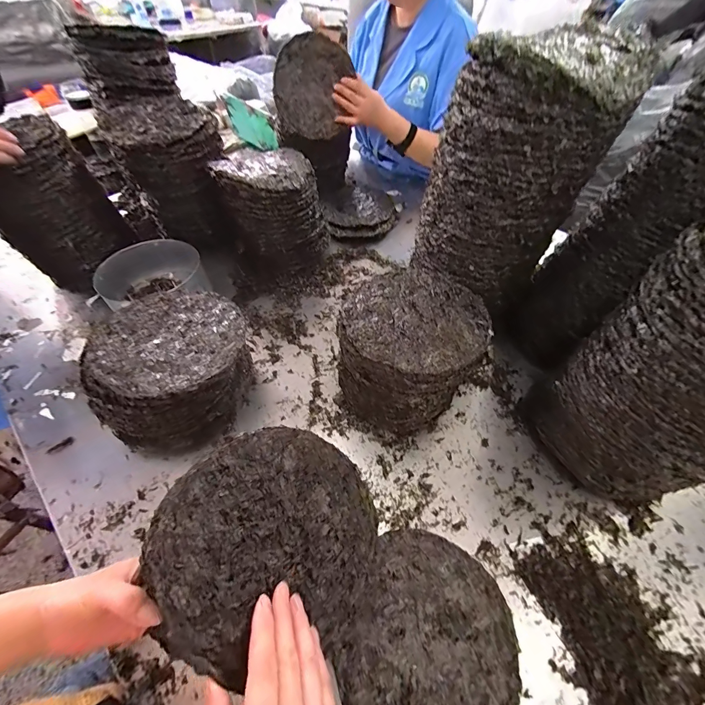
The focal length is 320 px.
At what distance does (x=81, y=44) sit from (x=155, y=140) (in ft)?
1.075

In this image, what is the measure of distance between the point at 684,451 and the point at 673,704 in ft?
0.849

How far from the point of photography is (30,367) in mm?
578

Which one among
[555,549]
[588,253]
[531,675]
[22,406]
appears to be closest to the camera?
[531,675]

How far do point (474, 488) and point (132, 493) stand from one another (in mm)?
482

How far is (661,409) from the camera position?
324 millimetres

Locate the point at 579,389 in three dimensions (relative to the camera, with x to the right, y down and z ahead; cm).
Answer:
(28.7, 4.7, 40.6)

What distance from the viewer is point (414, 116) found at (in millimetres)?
897

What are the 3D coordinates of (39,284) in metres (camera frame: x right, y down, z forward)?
(-0.704, -0.152, 0.725)

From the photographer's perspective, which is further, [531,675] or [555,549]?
[555,549]

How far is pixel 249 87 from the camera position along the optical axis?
1.412 m

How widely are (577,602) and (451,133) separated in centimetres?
59.0

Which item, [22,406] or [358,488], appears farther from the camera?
[22,406]

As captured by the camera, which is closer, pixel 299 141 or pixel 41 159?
pixel 41 159

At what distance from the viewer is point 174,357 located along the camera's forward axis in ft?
1.435

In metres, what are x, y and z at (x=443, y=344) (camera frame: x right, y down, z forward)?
(0.115, -0.010, 0.409)

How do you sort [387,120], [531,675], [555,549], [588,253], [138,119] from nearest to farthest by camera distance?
[531,675] < [555,549] < [588,253] < [138,119] < [387,120]

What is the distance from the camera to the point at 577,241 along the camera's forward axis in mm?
490

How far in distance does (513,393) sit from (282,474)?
1.402 feet

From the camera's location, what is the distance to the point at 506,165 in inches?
14.72

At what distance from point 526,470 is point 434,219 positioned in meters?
0.397

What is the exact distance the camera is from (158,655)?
1.154 feet

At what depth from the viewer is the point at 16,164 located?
52.0 cm
